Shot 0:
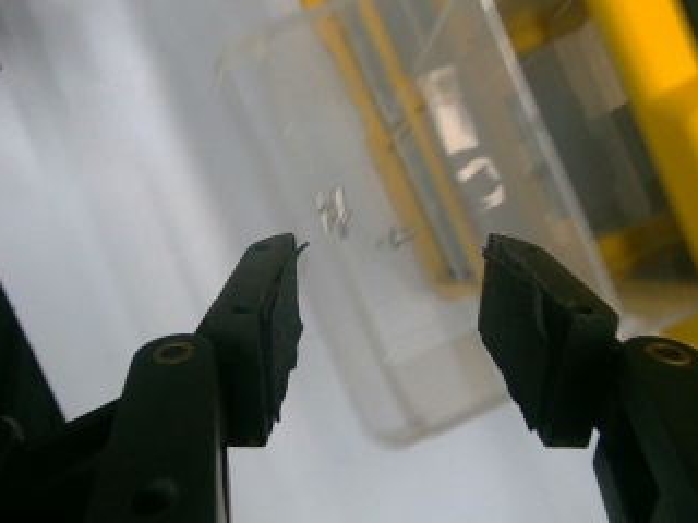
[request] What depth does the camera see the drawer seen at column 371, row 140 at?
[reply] Looks like 41 centimeters.
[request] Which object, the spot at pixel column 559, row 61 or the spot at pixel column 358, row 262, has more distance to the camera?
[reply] The spot at pixel column 358, row 262, it's more distant.
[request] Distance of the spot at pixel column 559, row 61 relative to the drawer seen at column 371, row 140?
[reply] Close to 20 centimeters.
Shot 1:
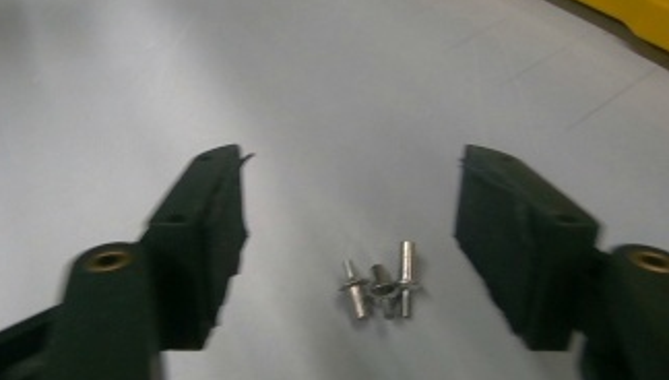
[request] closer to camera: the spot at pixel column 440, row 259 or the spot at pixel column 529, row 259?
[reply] It looks like the spot at pixel column 529, row 259 is nearer.
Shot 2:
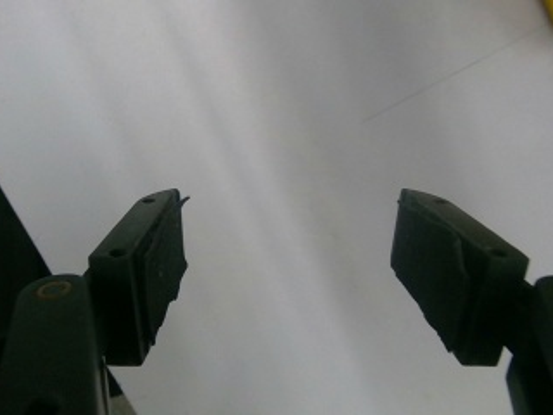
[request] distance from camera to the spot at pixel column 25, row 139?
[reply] It's 22 centimeters away.
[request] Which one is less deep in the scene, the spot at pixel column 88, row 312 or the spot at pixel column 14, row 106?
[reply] The spot at pixel column 88, row 312 is the nearer one.
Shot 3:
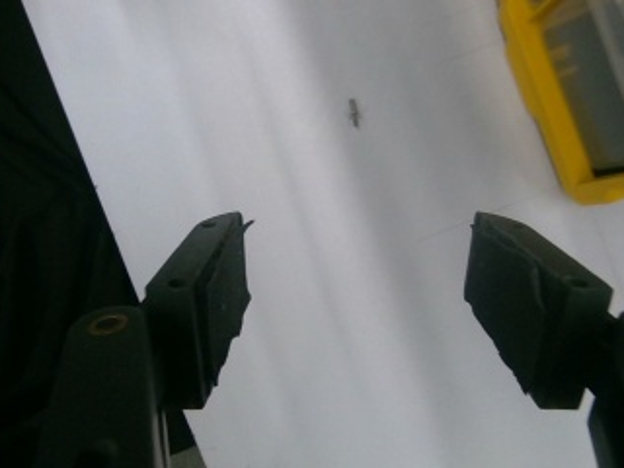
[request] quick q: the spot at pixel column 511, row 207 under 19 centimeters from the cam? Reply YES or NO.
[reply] NO.
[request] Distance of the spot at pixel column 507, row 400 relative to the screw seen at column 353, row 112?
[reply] Looks like 25 centimeters.
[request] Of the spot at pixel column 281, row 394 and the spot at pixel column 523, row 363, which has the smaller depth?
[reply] The nearer one is the spot at pixel column 523, row 363.
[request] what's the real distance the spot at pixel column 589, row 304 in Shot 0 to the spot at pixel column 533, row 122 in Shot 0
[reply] Roughly 7 centimeters.
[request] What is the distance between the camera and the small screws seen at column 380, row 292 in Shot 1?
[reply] The depth is 13 centimeters.
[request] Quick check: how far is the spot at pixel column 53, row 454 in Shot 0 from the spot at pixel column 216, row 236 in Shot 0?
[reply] It comes to 36 centimeters.
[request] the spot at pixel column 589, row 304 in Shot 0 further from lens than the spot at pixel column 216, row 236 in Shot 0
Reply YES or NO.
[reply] NO.
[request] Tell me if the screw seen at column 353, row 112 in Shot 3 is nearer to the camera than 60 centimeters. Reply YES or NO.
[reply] YES.
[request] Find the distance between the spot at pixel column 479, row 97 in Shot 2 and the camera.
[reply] Looks like 23 centimeters.
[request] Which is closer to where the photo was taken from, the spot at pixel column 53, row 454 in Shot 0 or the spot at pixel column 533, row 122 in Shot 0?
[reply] Closer: the spot at pixel column 53, row 454 in Shot 0
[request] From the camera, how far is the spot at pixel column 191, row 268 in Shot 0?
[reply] 41 centimeters, roughly.
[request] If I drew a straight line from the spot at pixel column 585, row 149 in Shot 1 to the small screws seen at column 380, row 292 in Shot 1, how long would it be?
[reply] Straight line: 9 centimeters.
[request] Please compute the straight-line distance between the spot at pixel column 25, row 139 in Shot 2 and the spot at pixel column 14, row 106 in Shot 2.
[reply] That's roughly 2 centimeters.
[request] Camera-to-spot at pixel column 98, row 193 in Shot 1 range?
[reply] 16 centimeters from the camera.
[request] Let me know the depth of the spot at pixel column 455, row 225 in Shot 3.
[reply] 32 centimeters from the camera.
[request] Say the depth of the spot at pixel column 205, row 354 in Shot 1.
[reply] It's about 13 centimeters away.
